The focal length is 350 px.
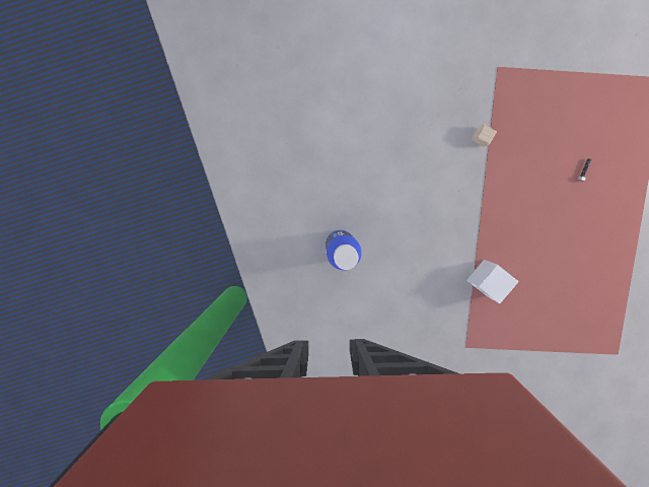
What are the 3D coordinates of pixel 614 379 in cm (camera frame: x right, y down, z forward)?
(49.0, 23.1, 58.7)

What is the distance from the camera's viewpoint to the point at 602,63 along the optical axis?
0.519m

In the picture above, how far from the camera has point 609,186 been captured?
542 millimetres

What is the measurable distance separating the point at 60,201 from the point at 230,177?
3.445 feet

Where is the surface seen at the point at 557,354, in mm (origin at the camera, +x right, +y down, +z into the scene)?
(388, 185, 579)

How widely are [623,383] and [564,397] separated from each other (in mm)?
102

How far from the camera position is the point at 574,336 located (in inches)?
22.60

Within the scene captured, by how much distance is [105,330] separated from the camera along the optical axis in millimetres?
1289

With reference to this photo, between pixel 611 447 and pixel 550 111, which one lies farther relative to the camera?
pixel 611 447

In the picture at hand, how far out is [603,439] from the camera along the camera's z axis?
0.601 m

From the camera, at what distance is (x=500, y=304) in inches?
22.23

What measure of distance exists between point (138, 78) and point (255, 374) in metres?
1.379

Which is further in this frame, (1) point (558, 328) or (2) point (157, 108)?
(2) point (157, 108)

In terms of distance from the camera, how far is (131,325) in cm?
128.8

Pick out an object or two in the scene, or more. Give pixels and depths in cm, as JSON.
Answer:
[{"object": "block", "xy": [484, 135], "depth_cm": 50.7}, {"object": "bolt", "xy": [584, 170], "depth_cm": 53.2}, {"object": "bottle", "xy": [343, 250], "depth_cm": 42.7}, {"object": "cube", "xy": [492, 281], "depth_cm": 51.5}]

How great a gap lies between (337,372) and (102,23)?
1.338 meters

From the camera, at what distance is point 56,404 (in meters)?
1.324

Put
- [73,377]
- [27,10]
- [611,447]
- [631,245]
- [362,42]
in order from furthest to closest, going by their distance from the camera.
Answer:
[73,377] → [27,10] → [611,447] → [631,245] → [362,42]
